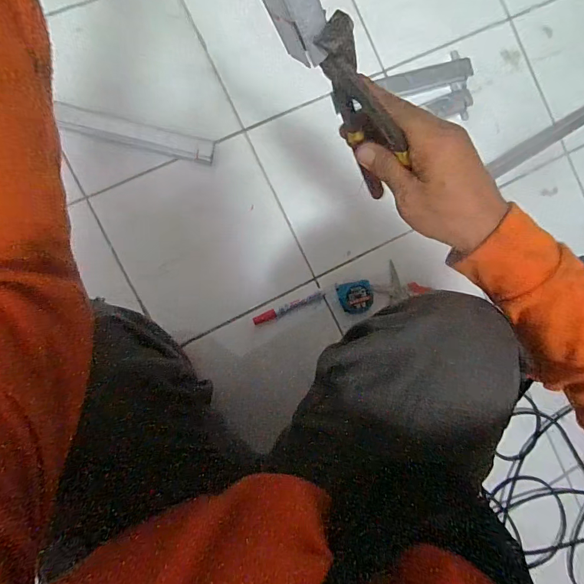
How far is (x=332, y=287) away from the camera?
2.246 feet

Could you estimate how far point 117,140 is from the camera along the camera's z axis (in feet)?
1.973

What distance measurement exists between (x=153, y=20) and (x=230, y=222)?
367 millimetres

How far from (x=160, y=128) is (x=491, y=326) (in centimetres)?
61.2

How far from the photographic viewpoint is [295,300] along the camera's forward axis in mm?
667

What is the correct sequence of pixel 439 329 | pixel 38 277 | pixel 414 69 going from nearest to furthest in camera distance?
pixel 38 277
pixel 439 329
pixel 414 69

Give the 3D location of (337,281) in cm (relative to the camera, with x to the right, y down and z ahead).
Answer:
(8.6, -2.0, 68.8)

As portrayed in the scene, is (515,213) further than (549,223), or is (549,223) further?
(549,223)

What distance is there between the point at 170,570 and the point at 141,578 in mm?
22

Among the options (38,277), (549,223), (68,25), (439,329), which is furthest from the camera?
(549,223)

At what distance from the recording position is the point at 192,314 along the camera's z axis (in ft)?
2.119

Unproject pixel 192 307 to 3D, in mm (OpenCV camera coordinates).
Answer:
(-179, 27, 649)

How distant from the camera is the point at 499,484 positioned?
72.2 centimetres

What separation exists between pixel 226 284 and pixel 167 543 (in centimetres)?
45.7

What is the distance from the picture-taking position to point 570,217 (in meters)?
0.764

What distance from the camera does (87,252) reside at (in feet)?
1.948

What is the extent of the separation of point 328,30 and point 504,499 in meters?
0.850

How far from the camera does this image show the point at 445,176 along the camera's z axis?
251mm

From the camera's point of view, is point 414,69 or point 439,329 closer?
point 439,329

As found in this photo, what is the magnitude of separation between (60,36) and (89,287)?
388mm

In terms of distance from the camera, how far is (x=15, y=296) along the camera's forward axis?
18.2cm

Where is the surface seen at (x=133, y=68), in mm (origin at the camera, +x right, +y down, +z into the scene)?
(-270, -380, 611)

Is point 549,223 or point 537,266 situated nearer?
point 537,266
